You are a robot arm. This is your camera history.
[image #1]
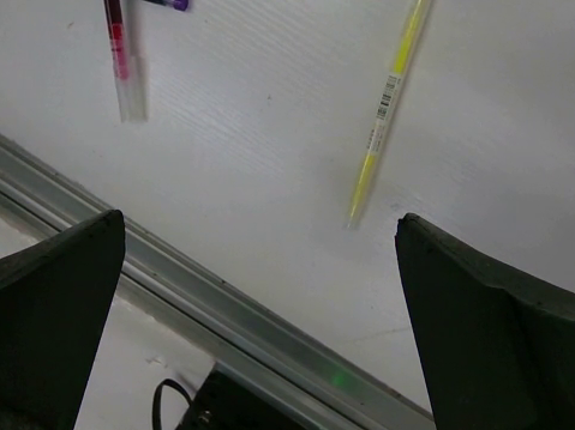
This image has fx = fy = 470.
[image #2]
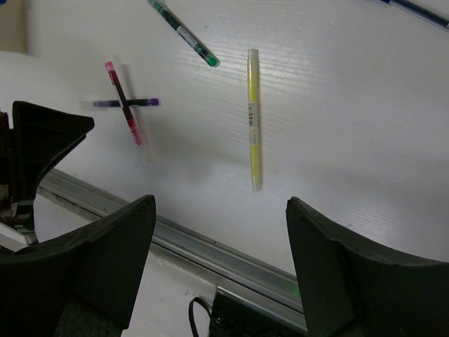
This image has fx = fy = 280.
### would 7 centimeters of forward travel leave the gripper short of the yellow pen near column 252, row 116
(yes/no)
yes

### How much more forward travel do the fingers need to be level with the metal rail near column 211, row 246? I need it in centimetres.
7.7 centimeters

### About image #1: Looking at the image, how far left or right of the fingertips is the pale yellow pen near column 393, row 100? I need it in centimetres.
right by 6.9 centimeters

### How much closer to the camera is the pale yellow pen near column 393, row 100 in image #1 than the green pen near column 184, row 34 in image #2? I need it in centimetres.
4.4 centimeters

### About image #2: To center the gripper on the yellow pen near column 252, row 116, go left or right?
right

